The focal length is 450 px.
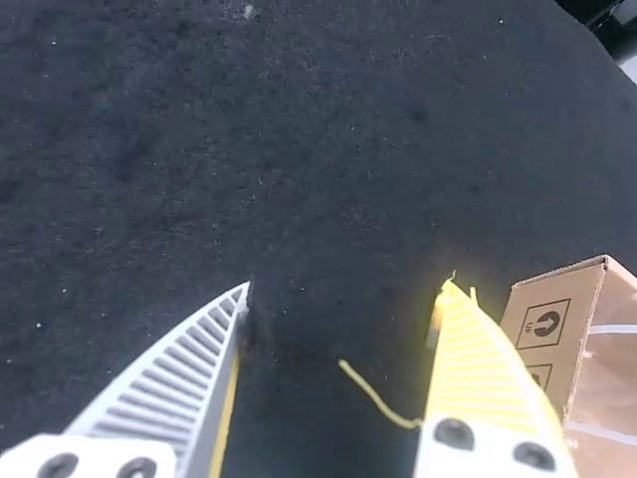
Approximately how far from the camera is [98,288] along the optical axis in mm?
162

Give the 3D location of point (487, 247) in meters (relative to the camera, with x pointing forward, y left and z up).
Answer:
(0.231, -0.092, -0.007)

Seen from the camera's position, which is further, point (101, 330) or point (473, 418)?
point (101, 330)

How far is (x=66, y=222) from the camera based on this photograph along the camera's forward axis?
16.5cm

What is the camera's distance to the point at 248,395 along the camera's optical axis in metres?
0.17

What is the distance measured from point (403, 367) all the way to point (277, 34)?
0.17 m

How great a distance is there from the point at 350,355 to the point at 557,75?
9.60 inches

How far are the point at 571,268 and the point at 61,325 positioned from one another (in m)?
0.20

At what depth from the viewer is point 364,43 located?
24.9cm

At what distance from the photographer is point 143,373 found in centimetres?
9.3

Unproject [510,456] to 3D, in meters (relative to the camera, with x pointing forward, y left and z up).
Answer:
(0.073, -0.033, -0.036)

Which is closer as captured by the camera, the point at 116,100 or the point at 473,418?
the point at 473,418

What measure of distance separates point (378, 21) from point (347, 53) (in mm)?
35

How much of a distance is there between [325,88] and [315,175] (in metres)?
0.05

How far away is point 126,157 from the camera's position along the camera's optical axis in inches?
7.13

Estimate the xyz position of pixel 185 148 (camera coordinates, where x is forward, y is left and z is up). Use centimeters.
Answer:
(19.1, 5.1, 3.6)

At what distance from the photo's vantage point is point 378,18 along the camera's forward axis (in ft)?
0.85

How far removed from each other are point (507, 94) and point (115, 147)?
22.6 centimetres

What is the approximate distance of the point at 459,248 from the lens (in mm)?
224

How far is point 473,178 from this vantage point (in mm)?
243

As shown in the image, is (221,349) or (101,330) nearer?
(221,349)
